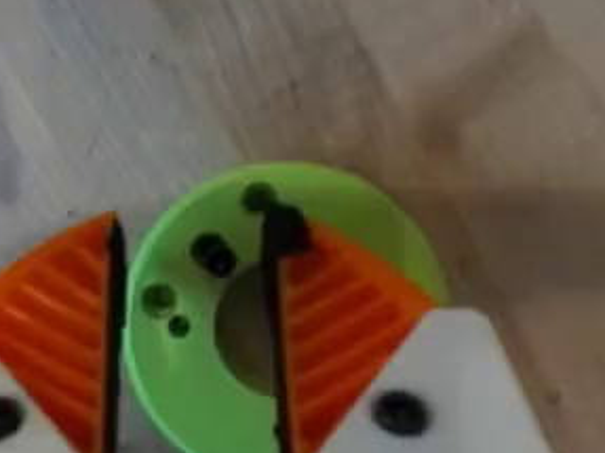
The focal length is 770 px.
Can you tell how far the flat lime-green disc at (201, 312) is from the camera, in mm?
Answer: About 214 millimeters.
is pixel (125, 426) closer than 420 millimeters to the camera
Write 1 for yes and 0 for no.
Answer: 1
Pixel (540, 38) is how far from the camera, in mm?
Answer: About 246 millimeters.
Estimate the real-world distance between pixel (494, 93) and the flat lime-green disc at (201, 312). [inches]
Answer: About 4 inches.
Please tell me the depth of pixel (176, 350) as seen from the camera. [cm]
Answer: About 21 centimeters.
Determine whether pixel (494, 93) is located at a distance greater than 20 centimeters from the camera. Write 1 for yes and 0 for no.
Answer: 1
